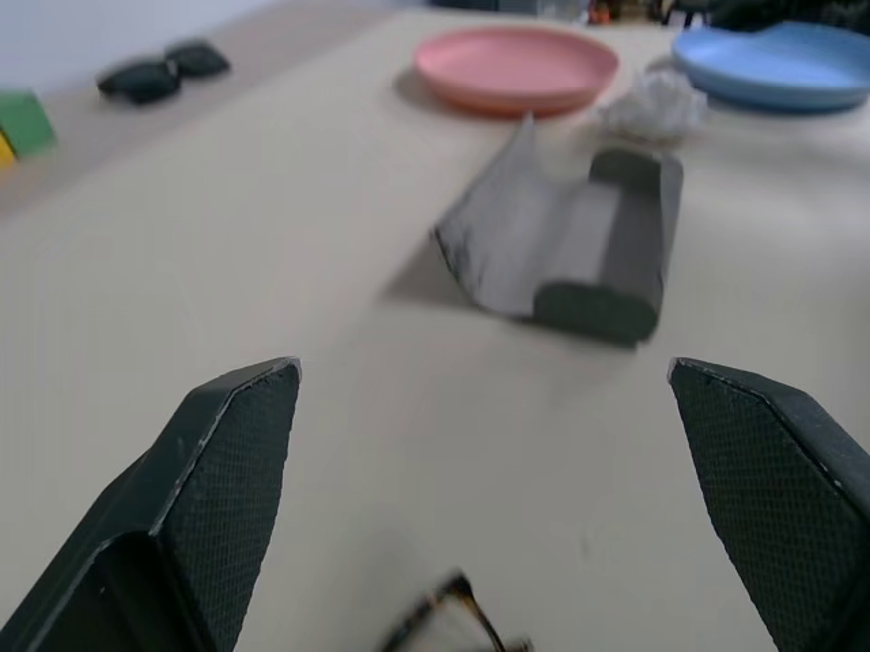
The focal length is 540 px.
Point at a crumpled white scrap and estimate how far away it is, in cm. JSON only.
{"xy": [657, 102], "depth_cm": 39.9}
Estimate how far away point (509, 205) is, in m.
0.319
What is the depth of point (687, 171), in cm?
36.9
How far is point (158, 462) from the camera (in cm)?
6.4
